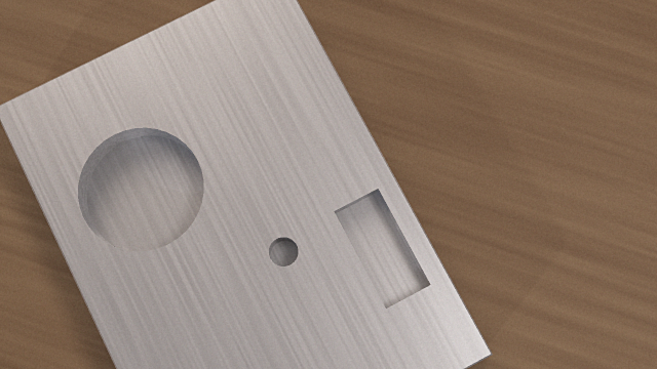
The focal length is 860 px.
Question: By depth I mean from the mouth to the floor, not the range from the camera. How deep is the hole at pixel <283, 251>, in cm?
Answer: 0.9

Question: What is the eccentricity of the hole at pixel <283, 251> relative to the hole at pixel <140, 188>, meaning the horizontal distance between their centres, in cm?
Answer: 4.9

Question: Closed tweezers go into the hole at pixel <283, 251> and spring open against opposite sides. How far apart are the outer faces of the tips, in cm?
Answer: 0.9

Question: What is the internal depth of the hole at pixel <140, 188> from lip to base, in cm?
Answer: 1.1

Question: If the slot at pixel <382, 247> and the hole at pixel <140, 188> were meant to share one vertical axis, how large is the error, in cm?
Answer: 7.7

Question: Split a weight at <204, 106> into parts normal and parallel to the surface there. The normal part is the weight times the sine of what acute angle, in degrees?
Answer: 90

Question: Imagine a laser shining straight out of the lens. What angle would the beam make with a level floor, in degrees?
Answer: 79

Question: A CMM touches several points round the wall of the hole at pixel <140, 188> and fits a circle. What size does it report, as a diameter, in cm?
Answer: 3.9

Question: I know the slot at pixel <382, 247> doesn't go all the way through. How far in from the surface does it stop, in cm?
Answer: 0.6

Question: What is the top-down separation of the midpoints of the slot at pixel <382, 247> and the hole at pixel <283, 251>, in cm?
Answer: 3.0

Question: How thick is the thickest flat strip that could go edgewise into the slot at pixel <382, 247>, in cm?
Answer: 1.6

